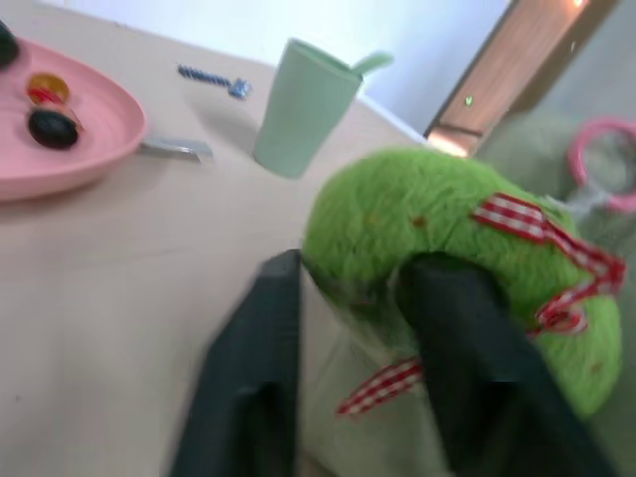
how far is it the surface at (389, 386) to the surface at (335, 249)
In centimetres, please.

~3.9 cm

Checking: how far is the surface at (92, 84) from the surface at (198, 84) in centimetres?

~19.2 cm

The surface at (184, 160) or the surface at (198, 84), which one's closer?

the surface at (184, 160)

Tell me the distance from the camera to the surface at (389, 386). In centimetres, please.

~10.1 cm

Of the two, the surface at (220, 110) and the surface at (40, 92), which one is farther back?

the surface at (220, 110)

